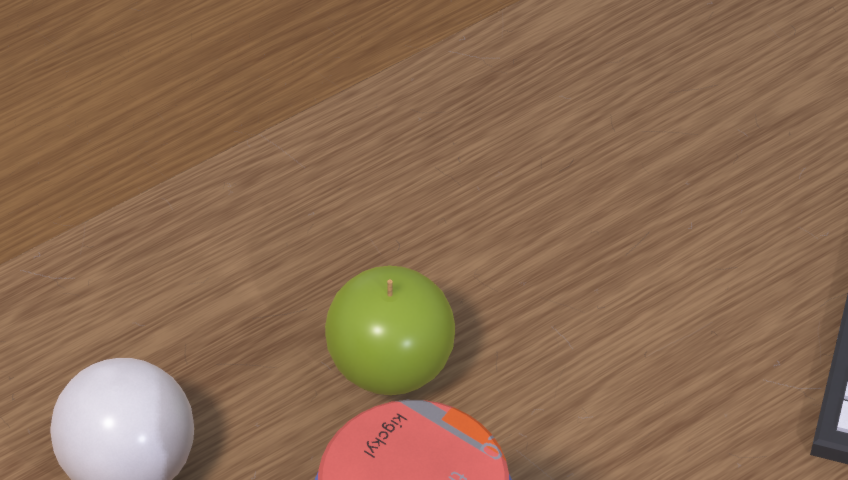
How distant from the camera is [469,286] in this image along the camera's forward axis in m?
1.17

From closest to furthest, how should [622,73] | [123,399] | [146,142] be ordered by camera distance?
[123,399] → [622,73] → [146,142]

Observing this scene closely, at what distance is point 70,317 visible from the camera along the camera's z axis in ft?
3.78

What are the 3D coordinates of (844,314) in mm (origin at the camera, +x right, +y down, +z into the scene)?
(210, 37, 1141)

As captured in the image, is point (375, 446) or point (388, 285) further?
point (388, 285)

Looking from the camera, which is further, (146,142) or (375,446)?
(146,142)

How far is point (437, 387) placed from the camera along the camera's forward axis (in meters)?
1.13

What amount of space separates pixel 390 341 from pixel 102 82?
122.2cm

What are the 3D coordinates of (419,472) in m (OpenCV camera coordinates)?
(-0.002, 0.097, 0.951)

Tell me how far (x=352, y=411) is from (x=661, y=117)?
0.829ft

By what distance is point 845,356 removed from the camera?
3.687ft

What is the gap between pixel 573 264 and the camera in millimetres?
1176

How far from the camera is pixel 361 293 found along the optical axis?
109.3cm

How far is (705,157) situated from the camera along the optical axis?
4.006 ft

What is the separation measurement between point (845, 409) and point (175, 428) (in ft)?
1.05

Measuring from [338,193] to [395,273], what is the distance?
0.12 metres

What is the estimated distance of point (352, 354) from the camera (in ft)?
3.57

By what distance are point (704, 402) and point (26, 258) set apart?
353mm

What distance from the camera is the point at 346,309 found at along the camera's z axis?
1.09 metres

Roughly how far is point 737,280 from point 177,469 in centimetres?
30.8

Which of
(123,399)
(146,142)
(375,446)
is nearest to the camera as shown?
(375,446)

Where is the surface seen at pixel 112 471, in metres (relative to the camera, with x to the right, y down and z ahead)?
(-0.142, 0.106, 1.043)

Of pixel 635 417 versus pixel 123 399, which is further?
pixel 635 417
